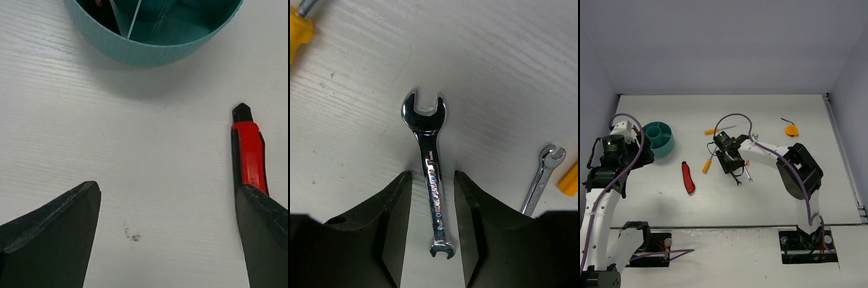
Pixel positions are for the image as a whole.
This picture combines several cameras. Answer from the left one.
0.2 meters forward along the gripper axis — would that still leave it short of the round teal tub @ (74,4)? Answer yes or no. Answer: no
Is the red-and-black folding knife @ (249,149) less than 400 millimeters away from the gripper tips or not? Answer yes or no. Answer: yes
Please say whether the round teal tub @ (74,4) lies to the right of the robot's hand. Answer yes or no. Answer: no
